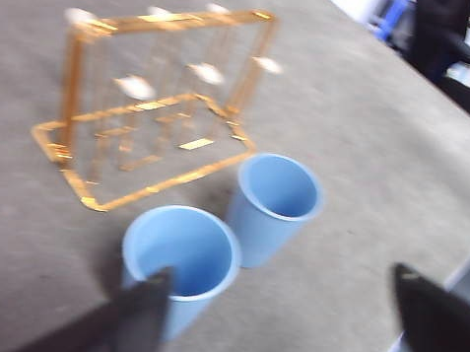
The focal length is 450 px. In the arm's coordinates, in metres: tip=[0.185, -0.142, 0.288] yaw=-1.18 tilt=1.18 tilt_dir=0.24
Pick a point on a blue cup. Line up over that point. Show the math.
Blue cup: at (187, 240)
Where the gripper would land: below the image
Error right in the image ≈ -0.011 m
Error up in the image ≈ 0.169 m
Image right, in the arm's axes = (cos(yaw), sin(yaw)) = (cos(-1.18), sin(-1.18)) = (0.381, -0.925)
Image up, in the arm's axes = (-sin(yaw), cos(yaw)) = (0.925, 0.381)
Move = error right × image right + error up × image up = -0.011 × (0.381, -0.925) + 0.169 × (0.925, 0.381) = (0.152, 0.075) m
New position = tip + move = (0.185, -0.142) + (0.152, 0.075) = (0.337, -0.067) m
Distance to move = √(0.152² + 0.075²) = 0.169 m
Already lined up (within 0.02 m)? 0.169 ≥ 0.02, so no
